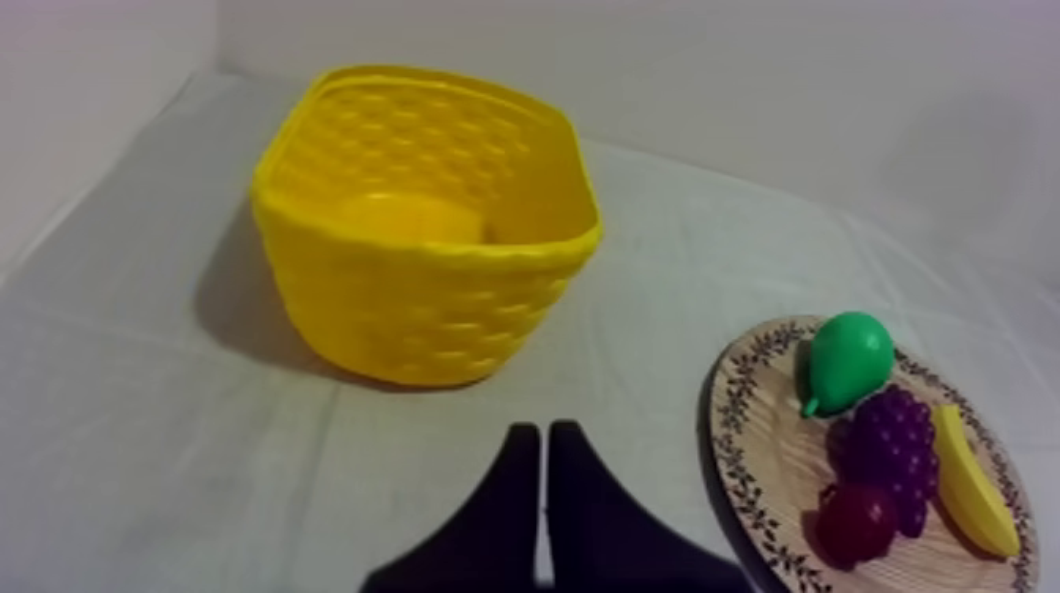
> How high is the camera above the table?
Around 28.0 centimetres
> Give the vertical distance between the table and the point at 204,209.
Around 0.0 centimetres
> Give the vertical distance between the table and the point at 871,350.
Around 5.6 centimetres
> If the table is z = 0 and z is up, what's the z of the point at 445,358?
Around 3.5 centimetres
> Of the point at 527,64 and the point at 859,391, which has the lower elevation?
The point at 859,391
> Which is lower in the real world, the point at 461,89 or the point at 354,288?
The point at 354,288
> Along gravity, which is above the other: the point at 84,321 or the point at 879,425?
The point at 879,425
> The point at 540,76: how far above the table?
Around 5.6 centimetres
